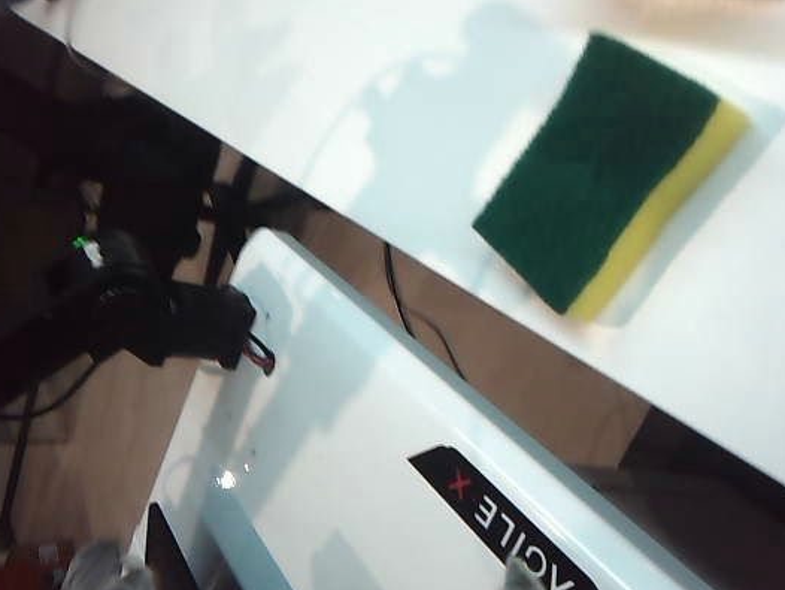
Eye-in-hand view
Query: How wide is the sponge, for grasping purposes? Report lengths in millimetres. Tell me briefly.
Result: The sponge measures 70 mm across.
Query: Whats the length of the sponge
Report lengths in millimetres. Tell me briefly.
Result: Measured end to end, the sponge is approximately 100 mm.
